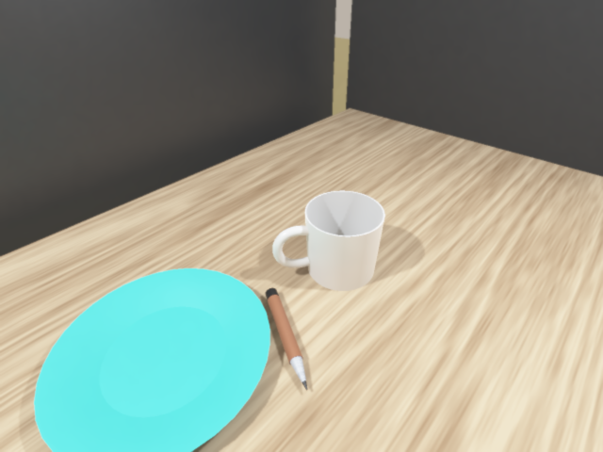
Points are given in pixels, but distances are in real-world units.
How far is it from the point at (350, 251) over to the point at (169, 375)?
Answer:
19.1 cm
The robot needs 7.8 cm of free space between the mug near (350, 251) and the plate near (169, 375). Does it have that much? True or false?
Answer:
false
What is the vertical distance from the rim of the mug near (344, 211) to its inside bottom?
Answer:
6.8 cm
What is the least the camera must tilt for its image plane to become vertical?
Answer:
37°
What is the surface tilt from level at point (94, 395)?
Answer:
23°
